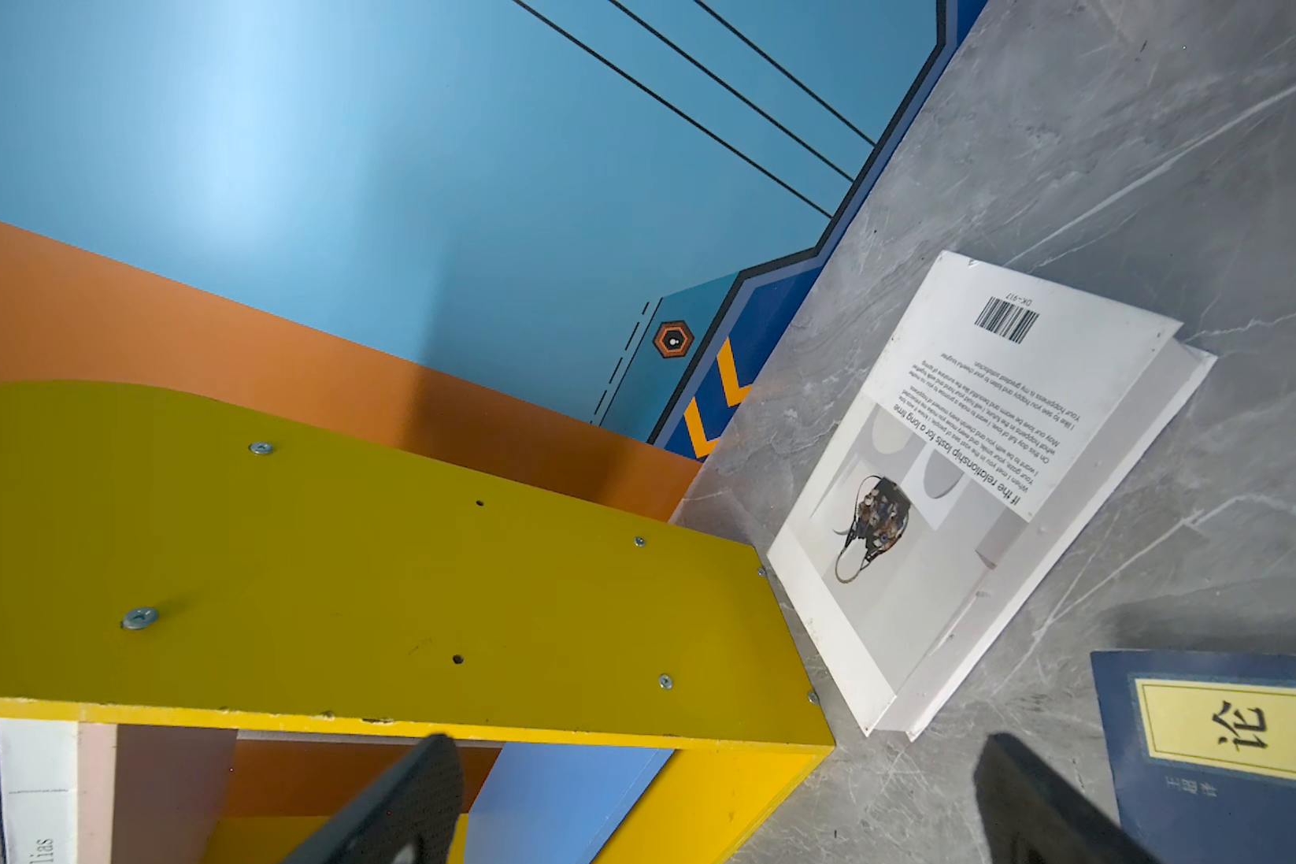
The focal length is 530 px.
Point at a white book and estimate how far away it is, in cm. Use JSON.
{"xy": [1029, 382], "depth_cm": 29.3}
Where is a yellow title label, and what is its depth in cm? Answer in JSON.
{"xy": [1208, 723], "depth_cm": 21.9}
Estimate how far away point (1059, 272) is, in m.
0.343
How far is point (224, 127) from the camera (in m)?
0.415
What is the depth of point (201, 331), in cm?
49.4
